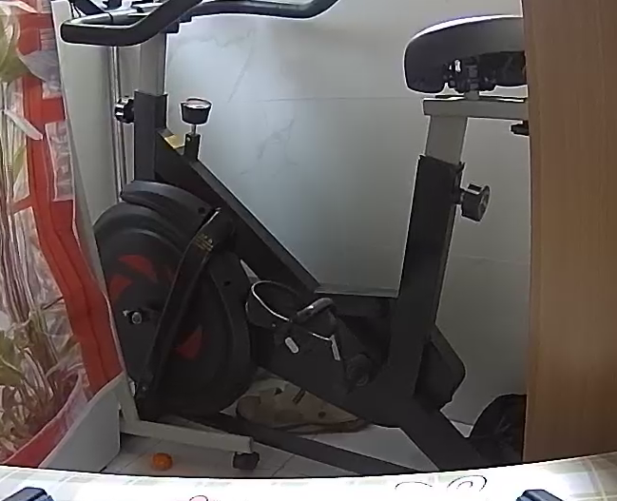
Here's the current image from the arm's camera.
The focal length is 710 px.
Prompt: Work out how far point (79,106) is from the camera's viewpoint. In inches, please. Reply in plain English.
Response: Relative to the camera, point (79,106) sits at a depth of 57.2 inches.

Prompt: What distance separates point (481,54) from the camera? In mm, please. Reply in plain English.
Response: From the viewpoint of this photo, point (481,54) is 797 millimeters away.

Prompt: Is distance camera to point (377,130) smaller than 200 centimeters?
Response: Yes

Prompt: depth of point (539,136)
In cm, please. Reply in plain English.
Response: Point (539,136) sits 57.0 centimeters from the camera.

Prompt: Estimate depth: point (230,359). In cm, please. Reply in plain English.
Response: The z-distance from the camera to point (230,359) is 133.0 centimeters.

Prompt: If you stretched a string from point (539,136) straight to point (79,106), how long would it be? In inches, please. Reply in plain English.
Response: A string stretched from point (539,136) to point (79,106) would measure 44.7 inches.

